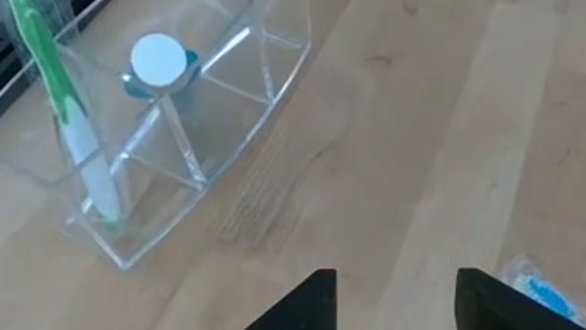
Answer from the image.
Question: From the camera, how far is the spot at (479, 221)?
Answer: I'd say 26.8 cm.

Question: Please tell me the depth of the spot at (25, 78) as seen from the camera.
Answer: Roughly 34.9 cm.

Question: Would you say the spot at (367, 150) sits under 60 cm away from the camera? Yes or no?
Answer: Yes.

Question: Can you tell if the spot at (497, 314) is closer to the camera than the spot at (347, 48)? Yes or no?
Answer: Yes.

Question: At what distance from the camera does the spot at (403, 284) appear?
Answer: Maybe 25.3 cm.

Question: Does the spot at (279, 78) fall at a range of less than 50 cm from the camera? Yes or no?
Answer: Yes.

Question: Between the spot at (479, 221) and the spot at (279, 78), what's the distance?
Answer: I'd say 15.0 cm.

